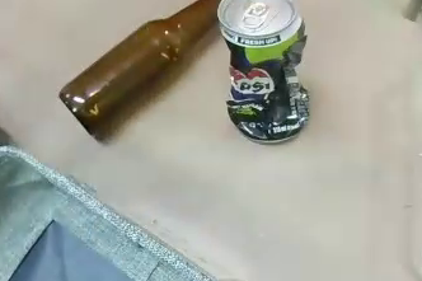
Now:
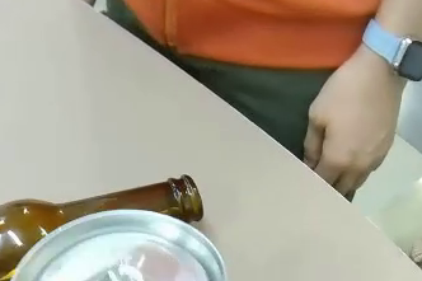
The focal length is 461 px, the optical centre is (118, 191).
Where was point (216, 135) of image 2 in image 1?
out of view
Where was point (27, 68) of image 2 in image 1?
out of view
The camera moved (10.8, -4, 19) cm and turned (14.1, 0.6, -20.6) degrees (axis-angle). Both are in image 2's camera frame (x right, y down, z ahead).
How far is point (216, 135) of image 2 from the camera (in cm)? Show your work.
Same point in image 1: out of view, so can't triangulate
Estimated depth: about 30.7 cm
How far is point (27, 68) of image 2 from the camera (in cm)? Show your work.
Same point in image 1: out of view, so can't triangulate
Estimated depth: about 38.7 cm
